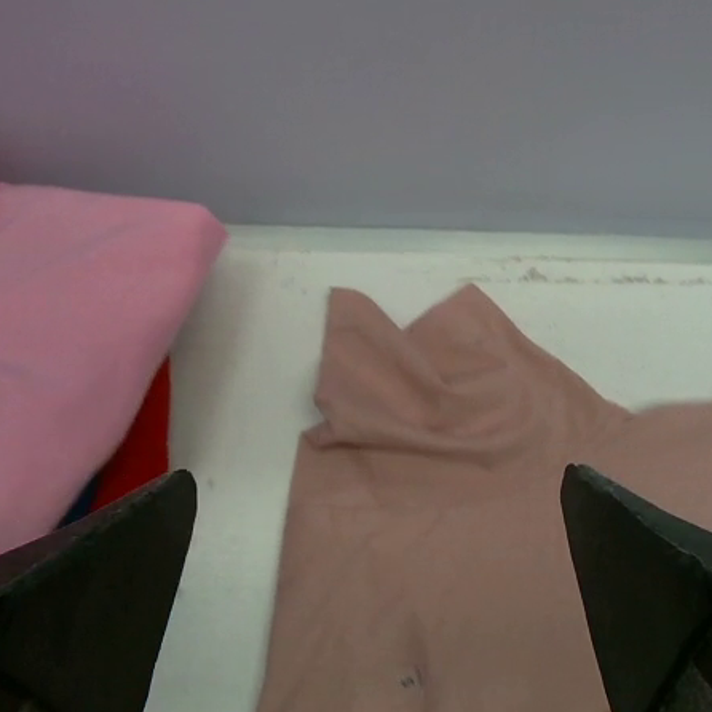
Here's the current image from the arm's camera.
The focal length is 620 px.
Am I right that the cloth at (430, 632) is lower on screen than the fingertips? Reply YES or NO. YES
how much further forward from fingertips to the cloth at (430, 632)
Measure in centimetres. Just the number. 4.4
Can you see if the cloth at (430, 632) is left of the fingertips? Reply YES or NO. NO
